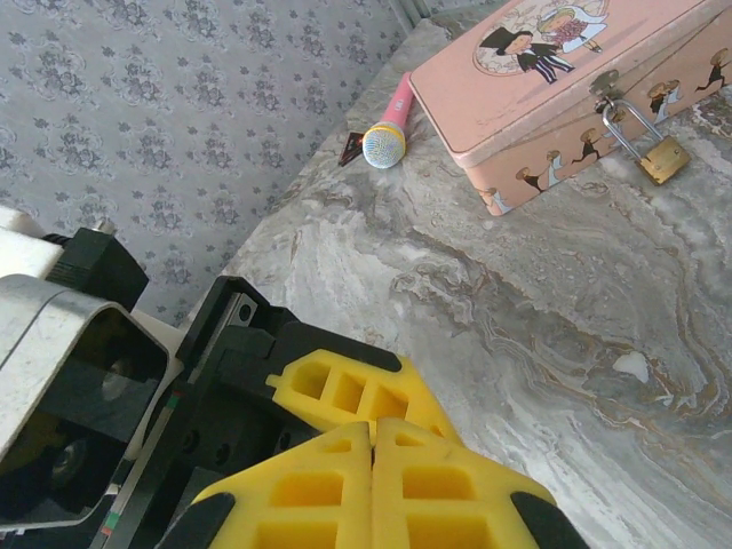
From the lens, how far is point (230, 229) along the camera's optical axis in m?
0.695

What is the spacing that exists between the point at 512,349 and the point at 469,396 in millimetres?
49

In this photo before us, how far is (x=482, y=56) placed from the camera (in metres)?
0.422

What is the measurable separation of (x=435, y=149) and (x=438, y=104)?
10.9cm

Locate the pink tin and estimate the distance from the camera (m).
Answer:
[549, 81], 0.352 m

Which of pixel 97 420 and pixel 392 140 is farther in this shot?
pixel 392 140

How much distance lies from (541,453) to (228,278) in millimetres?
240

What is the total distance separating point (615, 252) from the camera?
1.107 feet

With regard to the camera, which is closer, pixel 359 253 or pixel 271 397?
pixel 271 397

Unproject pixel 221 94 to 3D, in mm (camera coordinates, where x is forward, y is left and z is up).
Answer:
(628, 207, 255)

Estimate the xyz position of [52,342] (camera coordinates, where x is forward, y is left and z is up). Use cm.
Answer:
(8.2, 5.9, -1.3)

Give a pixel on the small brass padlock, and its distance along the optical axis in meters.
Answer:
(660, 159), 0.336 meters

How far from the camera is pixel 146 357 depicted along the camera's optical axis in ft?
0.380

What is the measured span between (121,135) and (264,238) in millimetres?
221

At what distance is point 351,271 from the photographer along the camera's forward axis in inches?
19.40

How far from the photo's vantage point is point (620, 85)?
339mm

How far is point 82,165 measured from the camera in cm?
55.0

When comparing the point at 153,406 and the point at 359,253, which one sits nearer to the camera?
the point at 153,406

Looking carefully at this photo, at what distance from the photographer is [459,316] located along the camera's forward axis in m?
0.384
